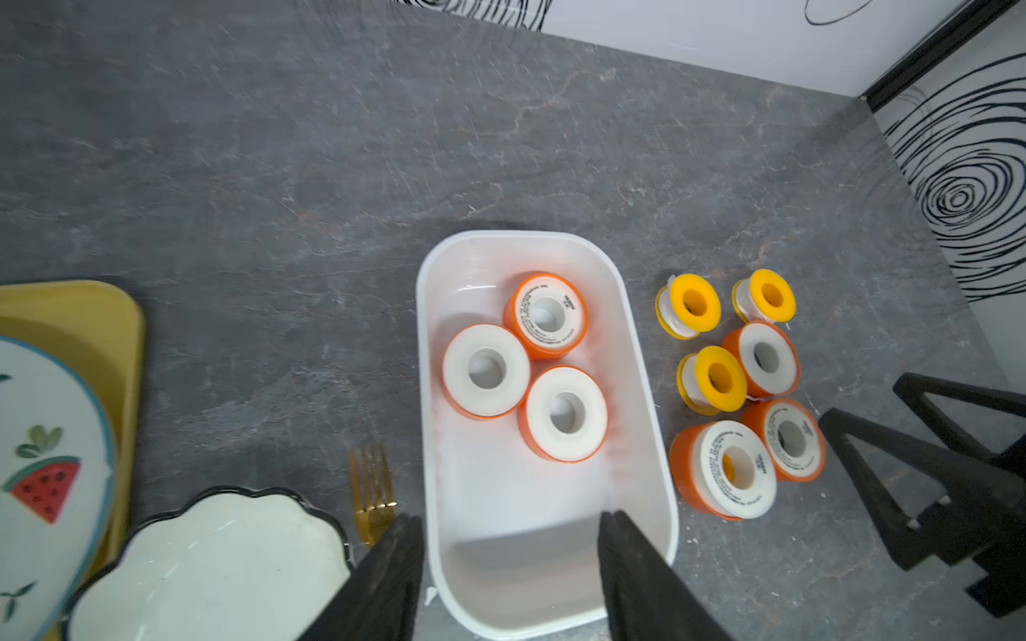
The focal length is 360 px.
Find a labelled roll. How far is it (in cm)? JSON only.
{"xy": [564, 415], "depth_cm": 30.2}
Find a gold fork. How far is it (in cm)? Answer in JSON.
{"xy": [375, 510], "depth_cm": 25.3}
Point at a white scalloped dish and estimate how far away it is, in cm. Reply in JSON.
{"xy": [233, 568], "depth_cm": 22.1}
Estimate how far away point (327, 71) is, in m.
0.369
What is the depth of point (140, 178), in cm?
29.2
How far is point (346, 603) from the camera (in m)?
0.063
